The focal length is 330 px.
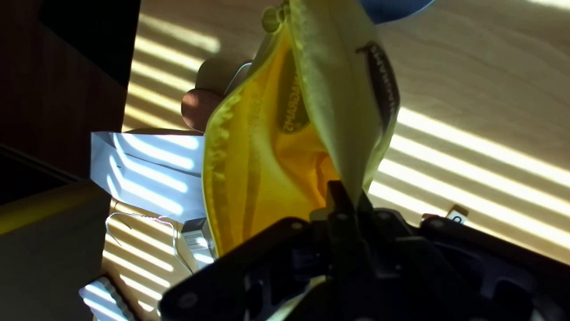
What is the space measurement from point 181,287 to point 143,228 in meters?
0.458

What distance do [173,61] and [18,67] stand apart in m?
1.425

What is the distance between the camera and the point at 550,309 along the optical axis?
89 mm

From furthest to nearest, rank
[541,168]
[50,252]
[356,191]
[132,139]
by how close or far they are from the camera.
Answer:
[50,252] → [132,139] → [541,168] → [356,191]

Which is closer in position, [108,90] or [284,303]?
[284,303]

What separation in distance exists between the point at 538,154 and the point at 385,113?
0.304m

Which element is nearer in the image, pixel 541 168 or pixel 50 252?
pixel 541 168

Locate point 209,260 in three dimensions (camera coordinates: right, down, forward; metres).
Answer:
(-0.102, 0.126, 0.423)

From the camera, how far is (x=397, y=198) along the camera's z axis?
39.0cm

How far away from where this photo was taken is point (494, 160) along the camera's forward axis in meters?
0.356

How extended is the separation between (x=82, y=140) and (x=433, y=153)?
1493mm

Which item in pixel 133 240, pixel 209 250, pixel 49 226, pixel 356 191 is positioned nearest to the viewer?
pixel 356 191

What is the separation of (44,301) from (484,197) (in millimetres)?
1170

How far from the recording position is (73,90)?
1.360 meters

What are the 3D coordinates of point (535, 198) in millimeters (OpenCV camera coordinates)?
(269, 39, 356)

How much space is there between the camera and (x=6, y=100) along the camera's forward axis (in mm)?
1456

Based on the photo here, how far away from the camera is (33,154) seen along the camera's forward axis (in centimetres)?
150.4

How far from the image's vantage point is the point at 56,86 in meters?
1.375

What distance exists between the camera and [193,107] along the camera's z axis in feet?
1.303

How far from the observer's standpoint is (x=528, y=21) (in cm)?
32.0

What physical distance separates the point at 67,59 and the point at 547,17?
155.0cm

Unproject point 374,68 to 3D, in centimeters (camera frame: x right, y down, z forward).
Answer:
(3.7, -4.0, 13.8)

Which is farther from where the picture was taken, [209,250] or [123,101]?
[123,101]
